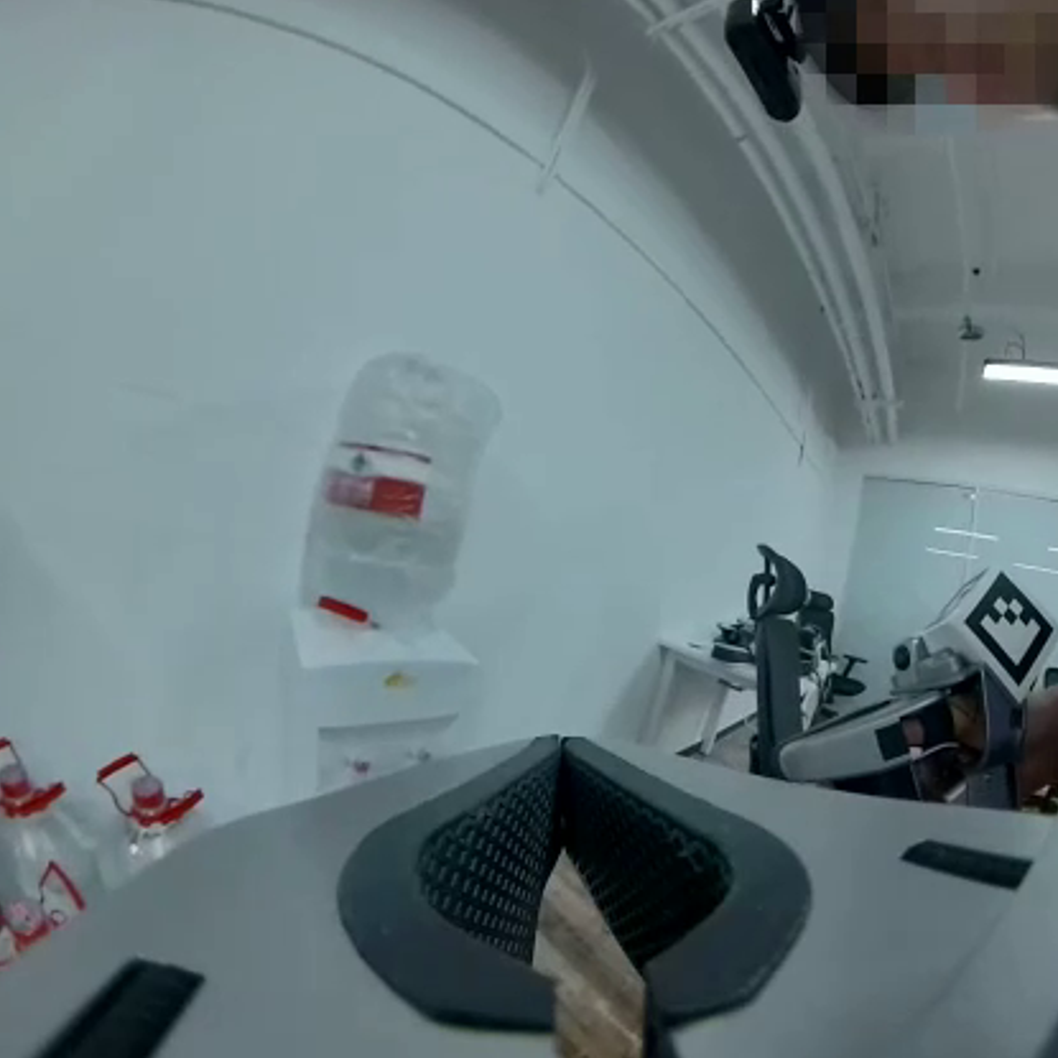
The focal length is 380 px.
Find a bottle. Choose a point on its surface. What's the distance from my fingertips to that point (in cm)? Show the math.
Where the fingertips would meet: pixel (587, 725), depth ~ 11.0 cm
Bottle: pixel (416, 421), depth ~ 56.0 cm
Forward = object depth - fingertip depth = 56.0 - 11.0 = 45.0 cm
Right of the fingertips ~ -23.2 cm
Down from the fingertips ~ -25.1 cm
Distance = sqrt(forward**2 + right**2 + down**2) = sqrt(45.0**2 + (-23.2)**2 + (-25.1)**2) = 56.5 cm
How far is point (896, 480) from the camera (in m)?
2.99
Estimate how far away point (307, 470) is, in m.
0.67
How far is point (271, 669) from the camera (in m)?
0.66
